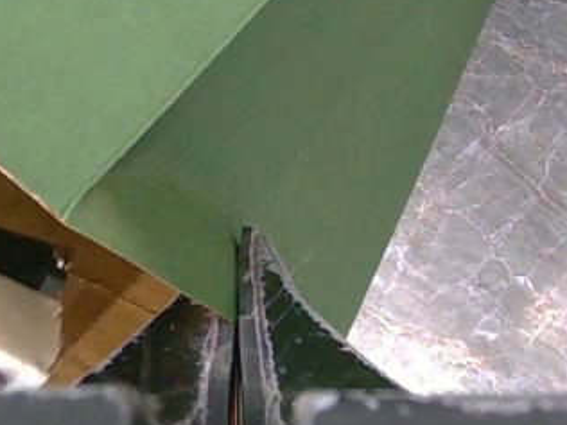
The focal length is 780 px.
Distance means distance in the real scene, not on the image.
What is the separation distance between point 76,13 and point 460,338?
262 millimetres

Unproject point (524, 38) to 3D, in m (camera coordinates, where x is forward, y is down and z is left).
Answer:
(0.324, -0.073, -0.100)

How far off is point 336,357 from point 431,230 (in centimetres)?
25.7

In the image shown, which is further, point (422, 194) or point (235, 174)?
point (422, 194)

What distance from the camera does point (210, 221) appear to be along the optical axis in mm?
127

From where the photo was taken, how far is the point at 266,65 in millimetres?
128

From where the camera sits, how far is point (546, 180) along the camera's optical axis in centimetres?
32.5

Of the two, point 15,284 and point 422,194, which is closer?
point 15,284

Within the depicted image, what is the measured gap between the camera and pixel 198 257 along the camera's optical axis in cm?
12.3

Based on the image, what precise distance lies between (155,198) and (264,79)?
3.1cm

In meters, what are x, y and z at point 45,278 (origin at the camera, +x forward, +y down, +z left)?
(0.171, 0.015, 0.053)

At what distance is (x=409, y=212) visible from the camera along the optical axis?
340 mm

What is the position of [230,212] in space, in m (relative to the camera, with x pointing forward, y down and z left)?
(0.133, 0.000, 0.009)

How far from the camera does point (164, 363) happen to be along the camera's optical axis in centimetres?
8.6

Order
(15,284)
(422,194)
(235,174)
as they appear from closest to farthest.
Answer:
(235,174) < (15,284) < (422,194)

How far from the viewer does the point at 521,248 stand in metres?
0.329

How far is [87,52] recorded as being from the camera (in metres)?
0.109

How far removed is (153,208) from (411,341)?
25.0 cm

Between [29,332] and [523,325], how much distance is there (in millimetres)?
227

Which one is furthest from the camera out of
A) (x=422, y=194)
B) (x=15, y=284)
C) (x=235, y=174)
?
(x=422, y=194)

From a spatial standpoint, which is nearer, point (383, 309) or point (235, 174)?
point (235, 174)

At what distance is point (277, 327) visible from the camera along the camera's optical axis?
97 millimetres
